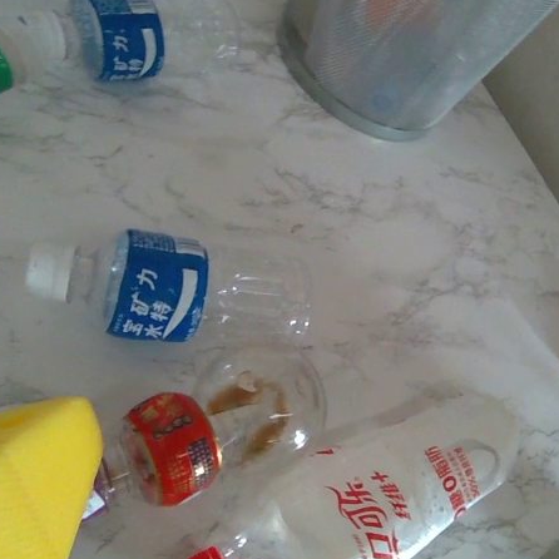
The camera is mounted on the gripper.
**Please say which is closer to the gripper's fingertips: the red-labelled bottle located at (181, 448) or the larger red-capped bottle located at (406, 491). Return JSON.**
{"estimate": "red-labelled bottle"}

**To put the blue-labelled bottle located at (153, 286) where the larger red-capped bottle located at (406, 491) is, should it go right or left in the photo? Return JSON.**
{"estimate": "right"}

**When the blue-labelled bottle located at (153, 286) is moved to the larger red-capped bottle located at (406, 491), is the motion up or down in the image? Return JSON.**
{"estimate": "down"}

